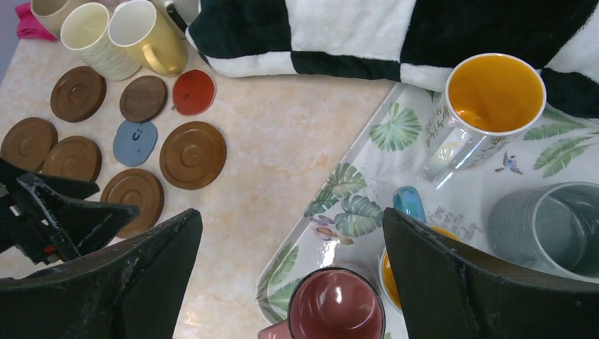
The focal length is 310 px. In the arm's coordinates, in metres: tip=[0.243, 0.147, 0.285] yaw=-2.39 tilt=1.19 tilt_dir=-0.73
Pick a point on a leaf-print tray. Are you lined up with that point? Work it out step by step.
Leaf-print tray: at (335, 234)
Spot straight below the gripper: (337, 249)
Offset right in the picture ~ -0.002 m
Offset up in the picture ~ 0.020 m
Picture right, in the arm's axes = (cos(yaw), sin(yaw)) = (cos(-2.39), sin(-2.39)) = (-0.731, -0.683)
Picture up, in the arm's axes = (-sin(yaw), cos(yaw)) = (0.683, -0.731)
Move = offset right * picture right + offset up * picture up = -0.002 * (-0.731, -0.683) + 0.020 * (0.683, -0.731) = (0.015, -0.013) m
Goal = tip + move = (0.243, 0.147) + (0.015, -0.013) = (0.258, 0.134) m
Length of the move = sqrt(0.015**2 + (-0.013)**2) = 0.01985 m
Lined up (within 0.02 m)? 0.01985 < 0.02, so yes
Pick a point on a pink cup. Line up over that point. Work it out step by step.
Pink cup: at (335, 311)
Spot straight below the gripper: (337, 249)
Offset right in the picture ~ 0.004 m
Offset up in the picture ~ -0.063 m
Picture right, in the arm's axes = (cos(yaw), sin(yaw)) = (cos(-2.39), sin(-2.39)) = (-0.731, -0.683)
Picture up, in the arm's axes = (-sin(yaw), cos(yaw)) = (0.683, -0.731)
Move = offset right * picture right + offset up * picture up = 0.004 * (-0.731, -0.683) + (-0.063) * (0.683, -0.731) = (-0.046, 0.043) m
Goal = tip + move = (0.243, 0.147) + (-0.046, 0.043) = (0.197, 0.190) m
Length of the move = sqrt((-0.046)**2 + 0.043**2) = 0.063 m
Already lined up (within 0.02 m)? 0.063 >= 0.02, so no
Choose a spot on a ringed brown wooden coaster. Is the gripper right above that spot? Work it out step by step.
Ringed brown wooden coaster: at (133, 188)
Spot straight below the gripper: (337, 249)
Offset right in the picture ~ -0.317 m
Offset up in the picture ~ 0.095 m
Picture right, in the arm's axes = (cos(yaw), sin(yaw)) = (cos(-2.39), sin(-2.39)) = (-0.731, -0.683)
Picture up, in the arm's axes = (-sin(yaw), cos(yaw)) = (0.683, -0.731)
Move = offset right * picture right + offset up * picture up = -0.317 * (-0.731, -0.683) + 0.095 * (0.683, -0.731) = (0.297, 0.147) m
Goal = tip + move = (0.243, 0.147) + (0.297, 0.147) = (0.540, 0.294) m
Length of the move = sqrt(0.297**2 + 0.147**2) = 0.331 m
Lined up (within 0.02 m)? 0.331 >= 0.02, so no
